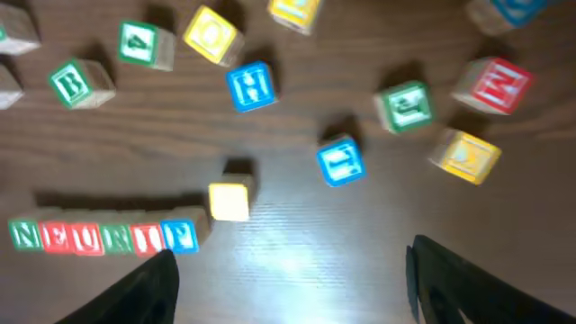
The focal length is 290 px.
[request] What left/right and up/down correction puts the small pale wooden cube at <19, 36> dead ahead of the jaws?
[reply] left: 0.223 m, then up: 0.065 m
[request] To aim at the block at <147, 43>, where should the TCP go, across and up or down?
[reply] left: 0.106 m, then up: 0.060 m
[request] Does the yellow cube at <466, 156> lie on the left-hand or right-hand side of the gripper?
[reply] right
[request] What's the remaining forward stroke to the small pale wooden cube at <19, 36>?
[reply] about 0.189 m
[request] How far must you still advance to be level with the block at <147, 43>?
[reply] about 0.165 m
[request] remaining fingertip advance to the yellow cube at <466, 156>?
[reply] about 0.126 m
